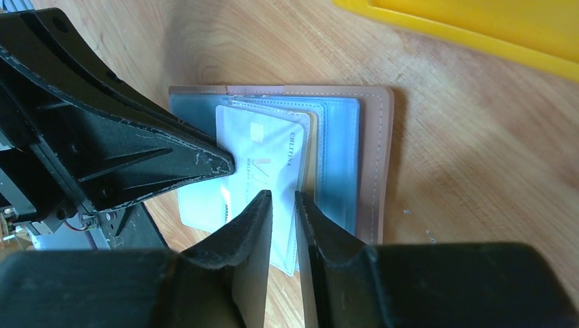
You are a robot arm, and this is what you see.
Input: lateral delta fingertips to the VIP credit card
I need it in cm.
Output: left 0.7
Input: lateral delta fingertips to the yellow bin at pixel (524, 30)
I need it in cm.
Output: right 6.0
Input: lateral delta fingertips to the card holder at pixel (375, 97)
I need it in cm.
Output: right 4.3
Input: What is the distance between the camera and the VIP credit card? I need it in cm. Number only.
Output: 15.8
